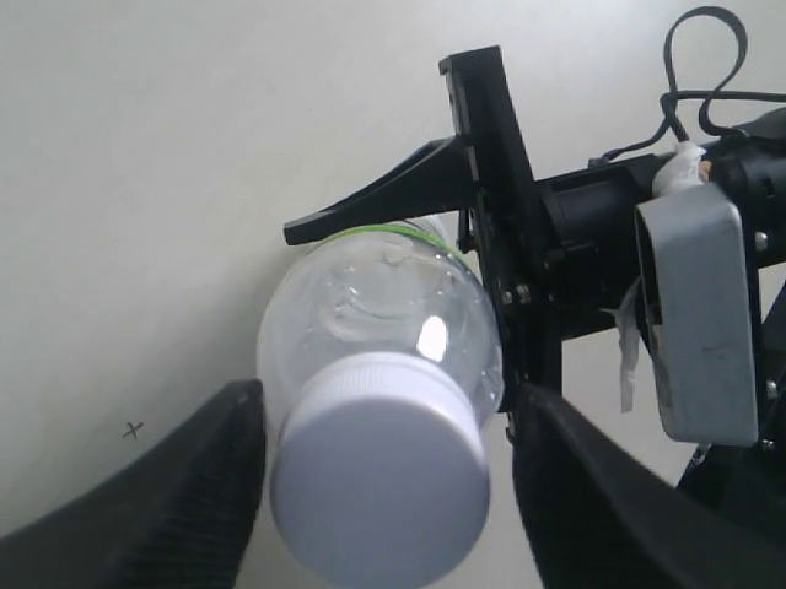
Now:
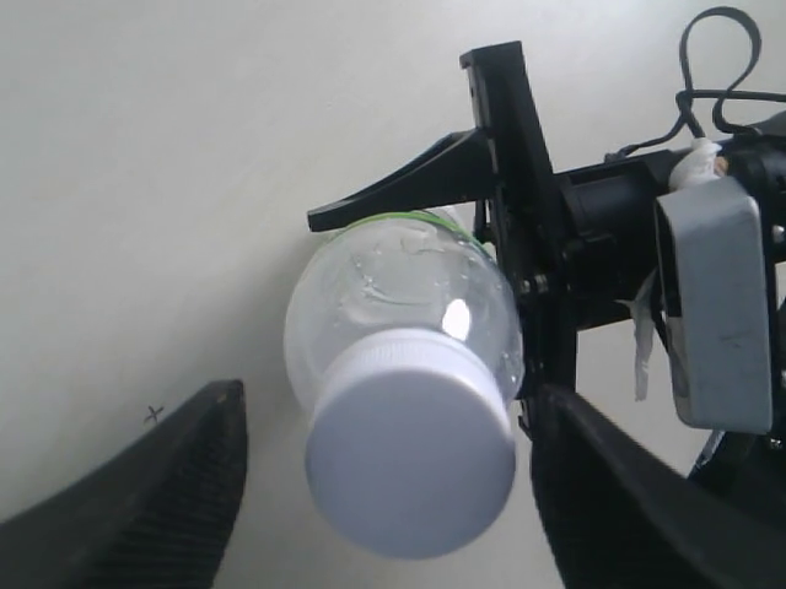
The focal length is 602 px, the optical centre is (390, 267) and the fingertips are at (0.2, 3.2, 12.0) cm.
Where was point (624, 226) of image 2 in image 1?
[606, 234]
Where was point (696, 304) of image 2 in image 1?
[678, 314]
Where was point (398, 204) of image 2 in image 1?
[378, 214]
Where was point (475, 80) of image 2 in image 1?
[454, 87]
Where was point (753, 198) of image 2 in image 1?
[734, 204]
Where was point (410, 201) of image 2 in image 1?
[390, 212]
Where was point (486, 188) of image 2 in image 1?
[467, 197]
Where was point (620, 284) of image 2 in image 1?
[604, 292]
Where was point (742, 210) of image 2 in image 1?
[723, 217]
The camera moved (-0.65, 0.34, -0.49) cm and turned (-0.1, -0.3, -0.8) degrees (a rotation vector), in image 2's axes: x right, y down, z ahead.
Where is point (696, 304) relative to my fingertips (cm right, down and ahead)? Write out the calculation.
Same point in image 1: (678, 314)
Lens distortion: small
With the camera's turn undone = (678, 314) rotated by (0.1, 0.3, 0.8) degrees = (681, 317)
Parallax in x = 681 − 696 = -15 px
Pixels from centre = 681 − 390 = 291 px
Depth = (focal length × move right − pixels from centre × move ahead) / parallax = (602 × (-0.65) − 291 × (-0.49)) / (-15) = (-391.3 − (-142.59)) / (-15) = -248.71 / (-15) = 16.6 cm
Right of the camera = (x − centre x) × depth / focal length = (696 − 390) × 16.6 / 602 = 8.4 cm
Down from the camera = (y − centre y) × depth / focal length = (304 − 267) × 16.6 / 602 = 1.0 cm
From the fingertips = (right, down, depth) − fingertips = (8.4, 1.0, 16.6) − (0.2, 3.2, 12.0) = (8.2, -2.2, 4.6) cm
Between the fingers? no
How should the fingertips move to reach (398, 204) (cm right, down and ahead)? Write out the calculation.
Same point in image 1: (378, 214)
Lens distortion: small
With the camera's turn undone = (378, 214) rotated by (0.1, 0.3, 0.8) degrees = (382, 213)
Parallax in x = 382 − 398 = -16 px
Pixels from centre = 382 − 390 = -8 px
Depth = (focal length × move right − pixels from centre × move ahead) / parallax = (602 × (-0.65) − (-8) × (-0.49)) / (-16) = (-391.3 − 3.92) / (-16) = -395.22 / (-16) = 24.7 cm
Right of the camera = (x − centre x) × depth / focal length = (398 − 390) × 24.7 / 602 = 0.3 cm
Down from the camera = (y − centre y) × depth / focal length = (204 − 267) × 24.7 / 602 = -2.6 cm
From the fingertips = (right, down, depth) − fingertips = (0.3, -2.6, 24.7) − (0.2, 3.2, 12.0) = (0.1, -5.8, 12.7) cm
Between the fingers? no
